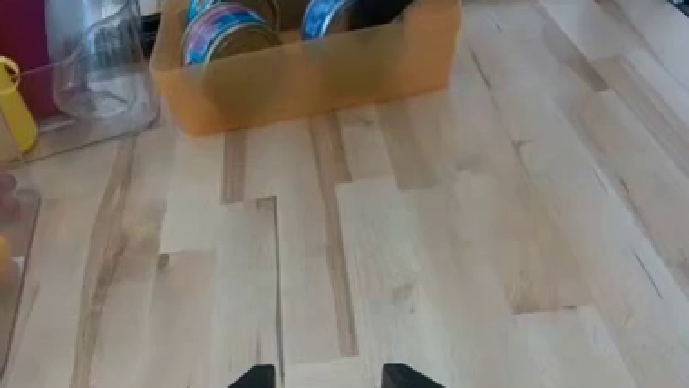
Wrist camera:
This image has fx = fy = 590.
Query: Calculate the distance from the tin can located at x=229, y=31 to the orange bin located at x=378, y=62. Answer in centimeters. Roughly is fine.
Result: ~12 centimeters
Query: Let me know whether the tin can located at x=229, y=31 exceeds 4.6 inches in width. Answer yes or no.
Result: No
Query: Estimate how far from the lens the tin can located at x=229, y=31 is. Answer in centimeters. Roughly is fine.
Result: The tin can located at x=229, y=31 sits about 47 centimeters away.
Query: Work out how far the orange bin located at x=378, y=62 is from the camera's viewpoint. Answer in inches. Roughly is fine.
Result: 19 inches or so.
